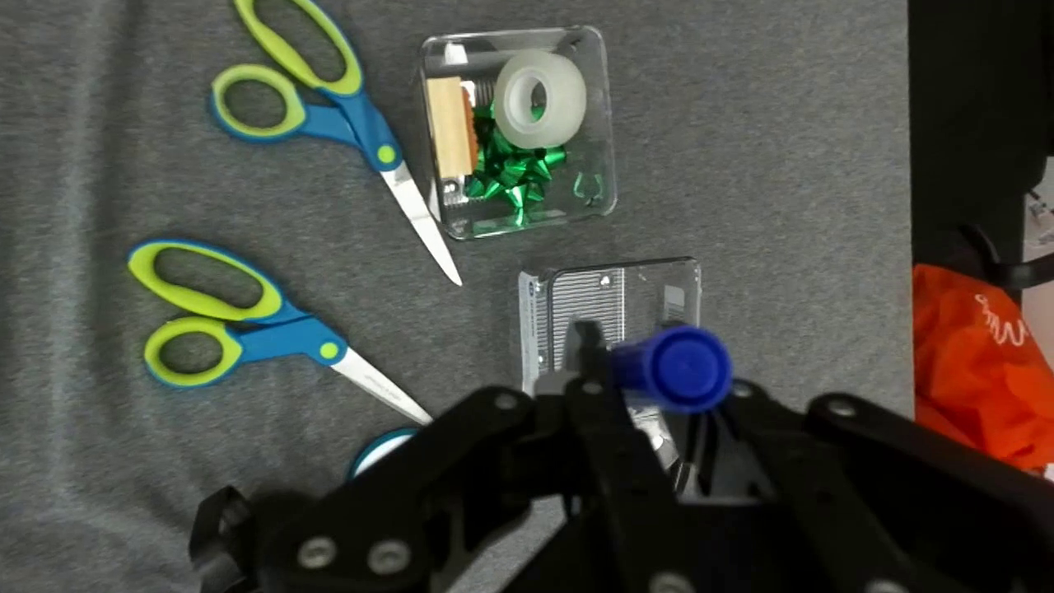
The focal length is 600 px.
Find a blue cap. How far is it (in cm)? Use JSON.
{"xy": [675, 367], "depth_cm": 12.9}
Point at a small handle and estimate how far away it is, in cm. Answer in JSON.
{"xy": [207, 326], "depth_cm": 34.2}
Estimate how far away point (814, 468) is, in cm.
9.5
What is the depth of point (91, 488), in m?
0.344
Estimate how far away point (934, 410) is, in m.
1.454
